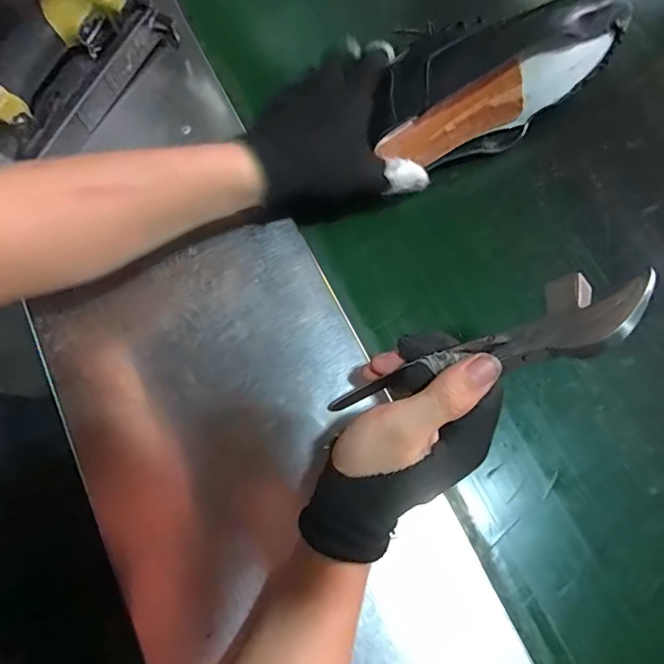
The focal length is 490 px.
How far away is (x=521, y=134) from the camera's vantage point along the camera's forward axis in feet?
1.406

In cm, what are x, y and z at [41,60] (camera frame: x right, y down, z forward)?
(-25.6, -23.8, 43.6)

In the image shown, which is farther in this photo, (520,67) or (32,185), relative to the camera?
(520,67)

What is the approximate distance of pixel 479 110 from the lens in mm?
390

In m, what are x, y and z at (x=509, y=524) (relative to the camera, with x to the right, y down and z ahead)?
(0.126, 0.137, 0.343)

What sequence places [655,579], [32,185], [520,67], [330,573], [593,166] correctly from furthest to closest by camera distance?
[593,166] → [520,67] → [655,579] → [32,185] → [330,573]

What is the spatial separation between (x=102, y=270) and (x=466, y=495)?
302 millimetres

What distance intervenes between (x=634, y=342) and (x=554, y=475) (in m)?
0.122

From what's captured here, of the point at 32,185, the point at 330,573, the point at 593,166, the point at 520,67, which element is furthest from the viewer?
the point at 593,166

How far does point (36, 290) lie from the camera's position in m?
0.324

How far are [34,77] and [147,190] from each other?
0.233 meters

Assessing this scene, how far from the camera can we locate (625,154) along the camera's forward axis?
1.384 feet

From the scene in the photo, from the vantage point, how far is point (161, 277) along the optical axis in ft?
1.268

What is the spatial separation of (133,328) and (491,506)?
30.0cm

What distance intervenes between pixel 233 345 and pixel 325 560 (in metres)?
0.172

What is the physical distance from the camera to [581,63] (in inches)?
15.84

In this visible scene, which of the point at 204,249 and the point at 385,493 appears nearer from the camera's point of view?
the point at 385,493

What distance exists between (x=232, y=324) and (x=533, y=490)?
254 mm

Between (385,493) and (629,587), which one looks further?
(629,587)

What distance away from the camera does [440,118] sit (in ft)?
1.246

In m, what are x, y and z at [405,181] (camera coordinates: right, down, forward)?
(0.058, -0.118, 0.382)

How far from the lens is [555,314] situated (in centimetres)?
23.2

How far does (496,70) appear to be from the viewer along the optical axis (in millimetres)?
369
